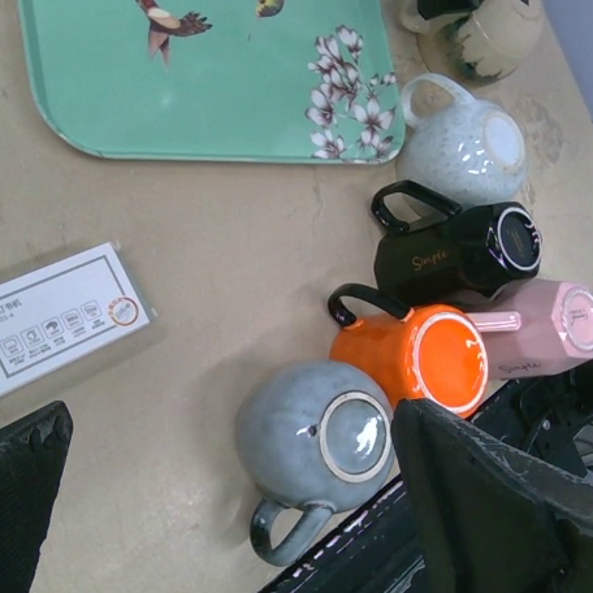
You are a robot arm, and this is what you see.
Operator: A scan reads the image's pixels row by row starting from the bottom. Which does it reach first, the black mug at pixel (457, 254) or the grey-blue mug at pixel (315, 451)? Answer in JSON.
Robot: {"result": "the grey-blue mug"}
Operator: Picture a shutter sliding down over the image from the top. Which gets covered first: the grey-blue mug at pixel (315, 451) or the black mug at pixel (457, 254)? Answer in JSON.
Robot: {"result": "the black mug"}
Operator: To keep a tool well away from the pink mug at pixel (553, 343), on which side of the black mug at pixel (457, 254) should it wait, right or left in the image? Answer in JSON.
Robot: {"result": "left"}
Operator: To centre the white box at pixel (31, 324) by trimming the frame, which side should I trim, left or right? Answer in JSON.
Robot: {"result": "right"}
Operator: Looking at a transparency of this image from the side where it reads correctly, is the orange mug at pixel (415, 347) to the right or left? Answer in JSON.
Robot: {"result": "right"}
